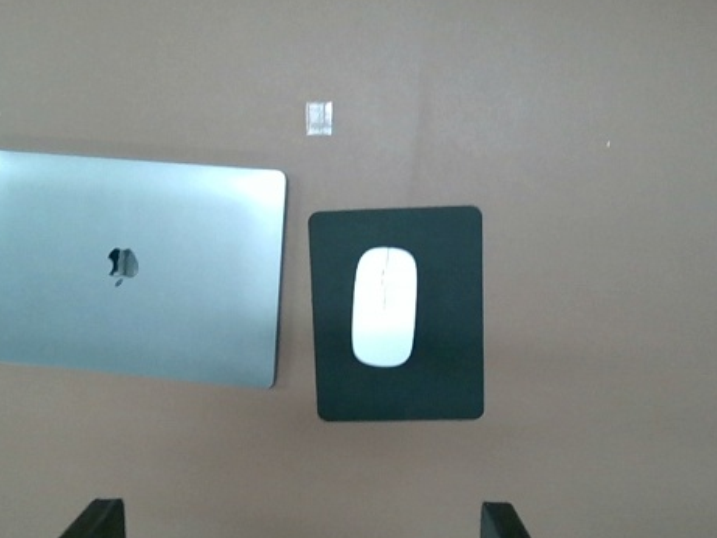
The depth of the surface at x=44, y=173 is 57 cm.
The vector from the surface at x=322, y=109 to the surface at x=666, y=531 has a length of 53 cm.
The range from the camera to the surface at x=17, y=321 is 59 cm.
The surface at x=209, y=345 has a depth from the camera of 58 cm.
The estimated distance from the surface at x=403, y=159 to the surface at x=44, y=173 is 34 cm.
